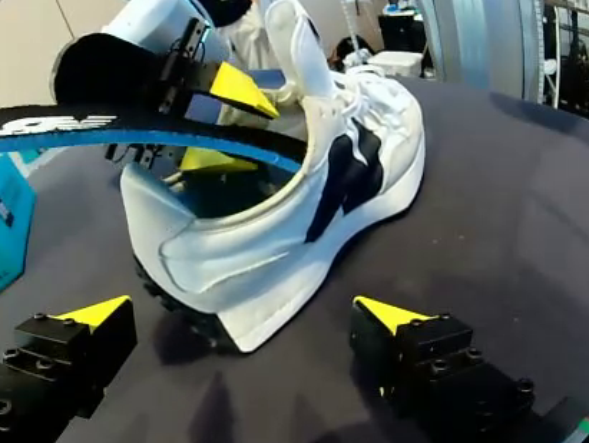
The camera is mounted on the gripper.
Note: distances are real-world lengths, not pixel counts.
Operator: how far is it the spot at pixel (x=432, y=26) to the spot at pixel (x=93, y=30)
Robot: 209.2 cm.
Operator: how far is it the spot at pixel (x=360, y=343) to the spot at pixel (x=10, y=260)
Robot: 45.2 cm.
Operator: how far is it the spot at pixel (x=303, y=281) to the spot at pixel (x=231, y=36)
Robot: 158.8 cm.
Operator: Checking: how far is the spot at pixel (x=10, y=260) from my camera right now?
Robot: 28.3 cm.
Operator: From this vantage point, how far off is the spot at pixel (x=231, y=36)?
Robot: 136.8 cm.
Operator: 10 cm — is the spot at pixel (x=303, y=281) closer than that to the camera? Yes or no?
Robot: No.
